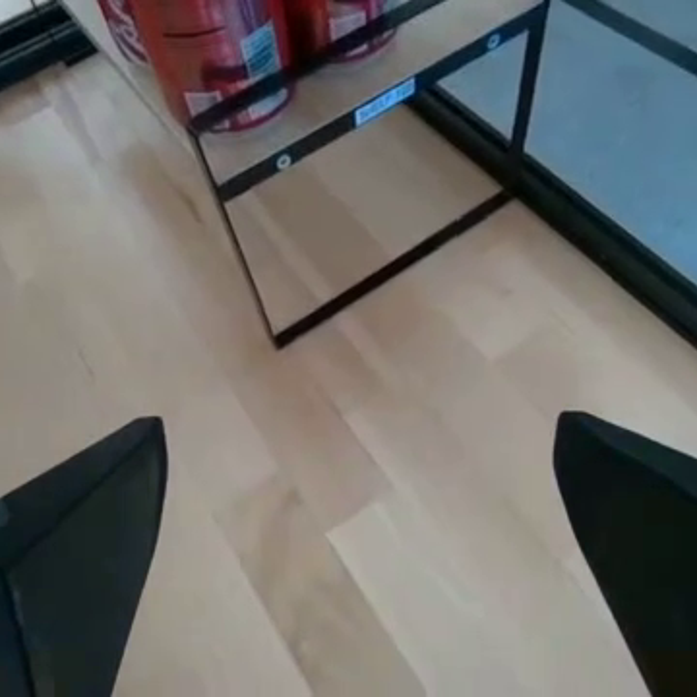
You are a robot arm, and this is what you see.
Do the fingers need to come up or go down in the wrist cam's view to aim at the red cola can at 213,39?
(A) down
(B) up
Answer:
(B) up
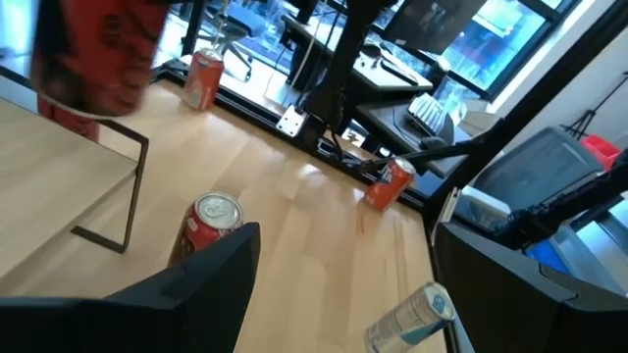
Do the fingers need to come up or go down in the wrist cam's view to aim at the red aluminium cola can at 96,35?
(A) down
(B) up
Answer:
(B) up
